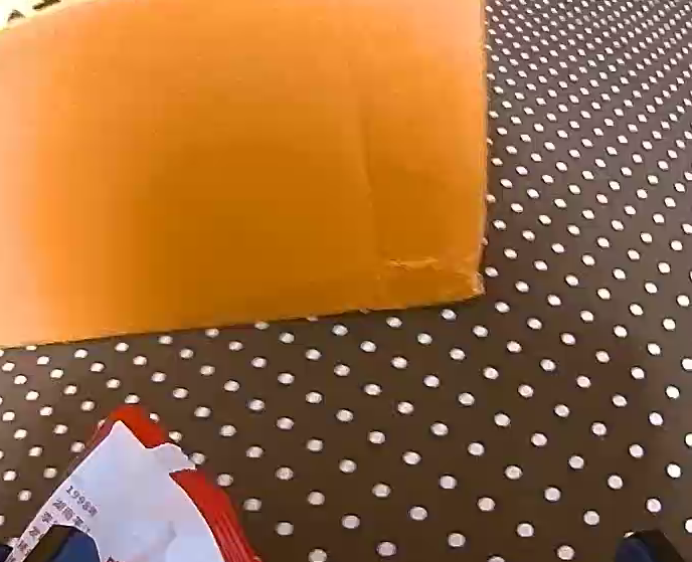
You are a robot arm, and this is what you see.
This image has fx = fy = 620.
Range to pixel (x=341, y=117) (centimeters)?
~16 cm
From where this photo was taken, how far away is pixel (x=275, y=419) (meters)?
~0.18 m
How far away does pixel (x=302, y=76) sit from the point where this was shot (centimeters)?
~15 cm
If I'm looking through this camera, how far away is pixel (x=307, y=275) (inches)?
~8 in
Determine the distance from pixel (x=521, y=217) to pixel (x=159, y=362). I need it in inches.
~5 in
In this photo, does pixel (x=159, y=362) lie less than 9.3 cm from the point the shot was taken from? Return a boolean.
false
